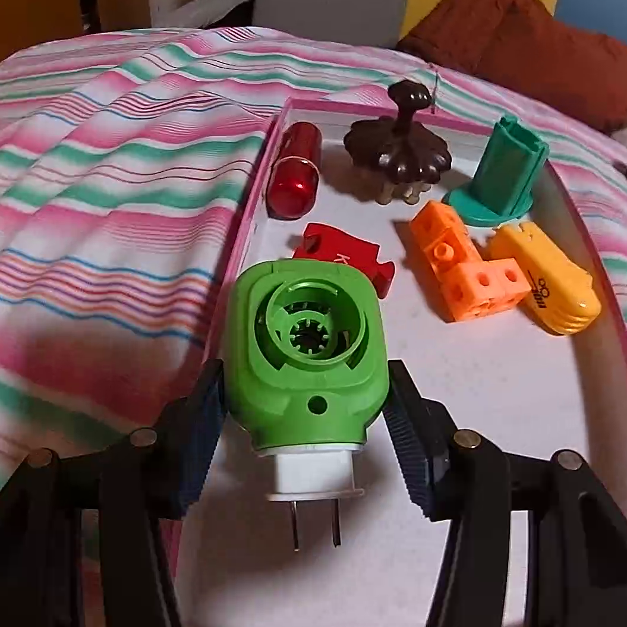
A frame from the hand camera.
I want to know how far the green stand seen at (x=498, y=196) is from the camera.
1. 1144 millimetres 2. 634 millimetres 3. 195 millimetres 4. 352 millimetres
3. 195 millimetres
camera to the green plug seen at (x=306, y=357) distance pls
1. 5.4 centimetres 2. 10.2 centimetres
2. 10.2 centimetres
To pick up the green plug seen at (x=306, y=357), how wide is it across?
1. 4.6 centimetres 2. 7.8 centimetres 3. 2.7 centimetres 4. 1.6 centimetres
1. 4.6 centimetres
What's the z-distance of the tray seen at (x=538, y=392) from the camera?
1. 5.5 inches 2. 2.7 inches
1. 5.5 inches
